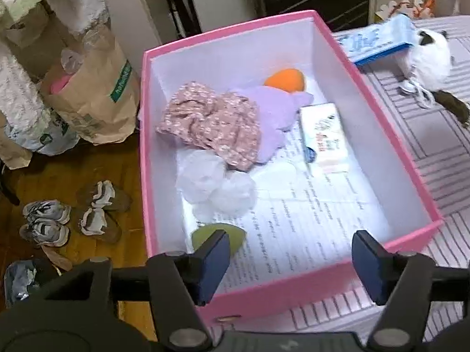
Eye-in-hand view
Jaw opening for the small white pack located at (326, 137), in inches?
1.8 inches
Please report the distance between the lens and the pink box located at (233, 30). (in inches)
14.7 inches
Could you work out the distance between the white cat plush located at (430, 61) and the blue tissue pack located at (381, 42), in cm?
6.7 centimeters
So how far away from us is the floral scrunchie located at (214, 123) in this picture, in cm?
33.2 centimeters
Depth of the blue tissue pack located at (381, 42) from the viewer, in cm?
41.8 centimeters
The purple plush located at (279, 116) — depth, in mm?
392 millimeters
